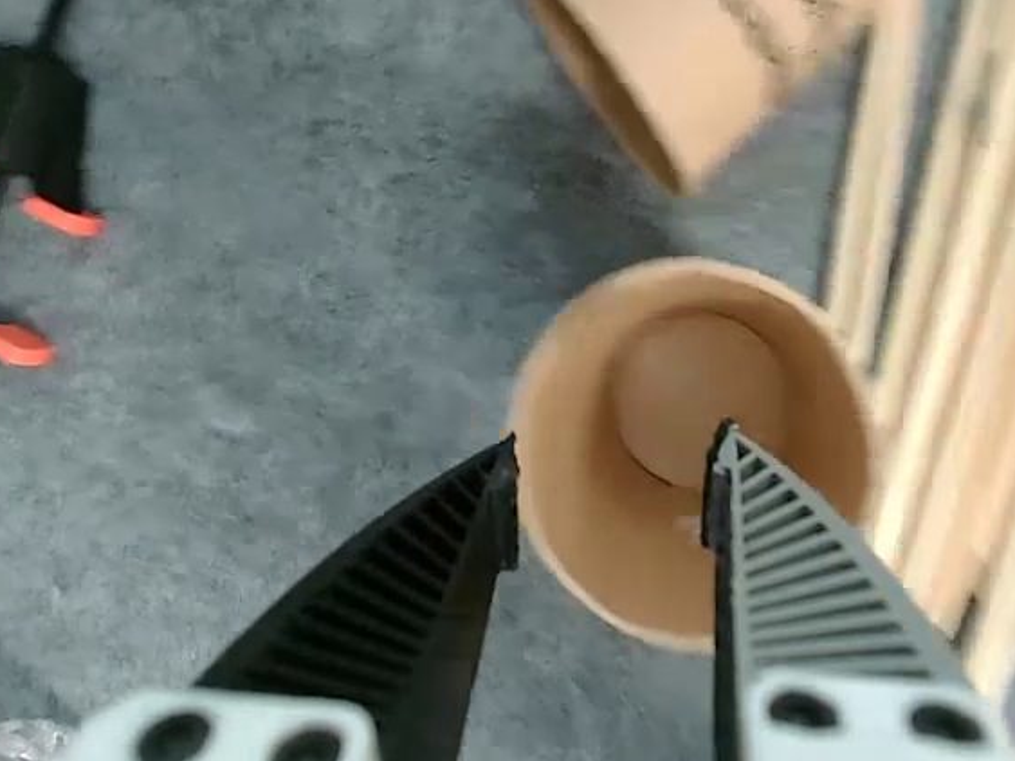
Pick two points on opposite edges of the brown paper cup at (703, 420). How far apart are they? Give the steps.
Physical size ~ 7.2 cm
Endpoints: (545, 560), (821, 317)
Size in the image = sqrt((821 - 545)**2 + (560 - 317)**2) = 368 px
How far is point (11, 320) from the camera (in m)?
0.29
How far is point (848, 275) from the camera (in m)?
0.23
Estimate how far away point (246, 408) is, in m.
0.27
